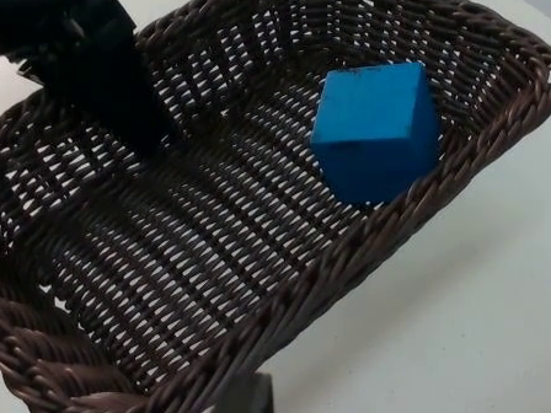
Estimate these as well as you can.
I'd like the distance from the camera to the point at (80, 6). 0.359m
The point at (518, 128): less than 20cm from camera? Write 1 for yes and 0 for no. 0
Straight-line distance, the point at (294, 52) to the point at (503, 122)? 0.210m
